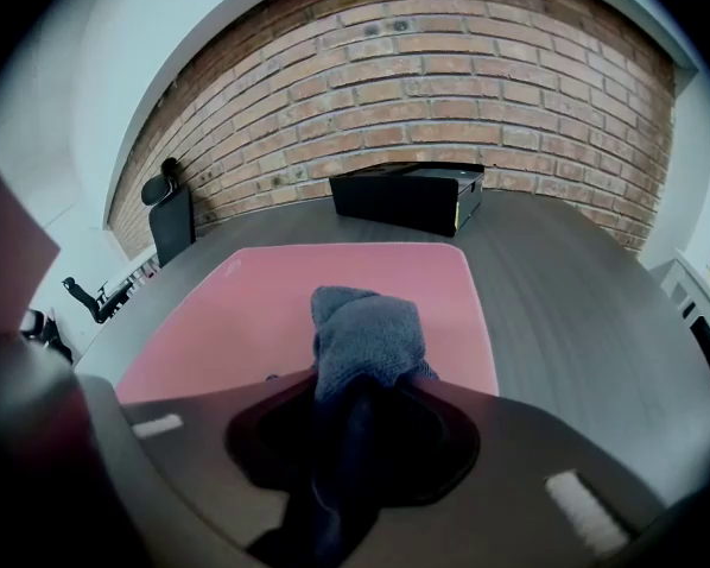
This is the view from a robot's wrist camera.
[INFO] depth at the black box at x=407, y=196 (mm): 237
[INFO] depth at the cloth at x=367, y=334 (mm): 87
[INFO] depth at the spot at pixel x=411, y=317 (mm): 98
